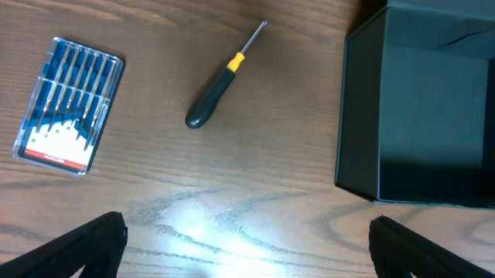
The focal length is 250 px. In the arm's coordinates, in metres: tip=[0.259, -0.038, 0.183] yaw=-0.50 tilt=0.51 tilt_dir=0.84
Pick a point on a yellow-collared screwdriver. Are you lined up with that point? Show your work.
Yellow-collared screwdriver: at (202, 109)
Going straight down, the gripper lands at: (226, 174)
Gap right in the image ≈ -0.028 m
Gap up in the image ≈ 0.071 m
Image right, in the arm's axes = (cos(yaw), sin(yaw)) = (cos(-0.50), sin(-0.50)) = (0.878, -0.479)
Image up, in the arm's axes = (-sin(yaw), cos(yaw)) = (0.479, 0.878)
Move = gap right × image right + gap up × image up = -0.028 × (0.878, -0.479) + 0.071 × (0.479, 0.878) = (0.009, 0.076) m
Goal = tip + move = (0.259, -0.038) + (0.009, 0.076) = (0.268, 0.038) m
Distance to move = √(0.009² + 0.076²) = 0.077 m
Lined up (within 0.02 m)? 0.077 ≥ 0.02, so no
